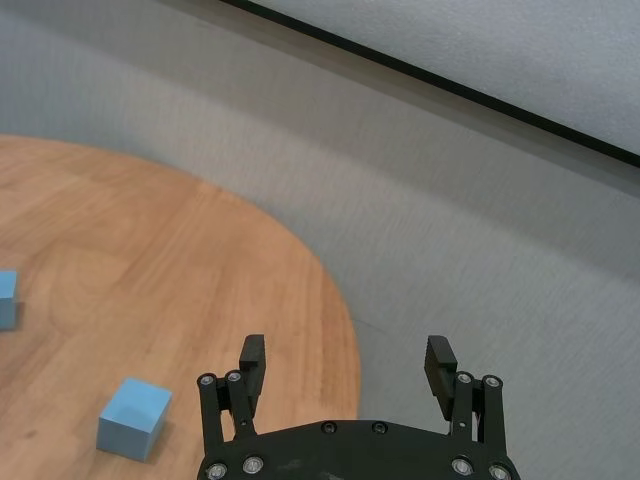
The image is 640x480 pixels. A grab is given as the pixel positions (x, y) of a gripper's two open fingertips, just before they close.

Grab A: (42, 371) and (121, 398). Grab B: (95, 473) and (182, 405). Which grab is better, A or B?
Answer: B

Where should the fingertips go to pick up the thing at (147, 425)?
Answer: [[92, 414], [176, 440]]

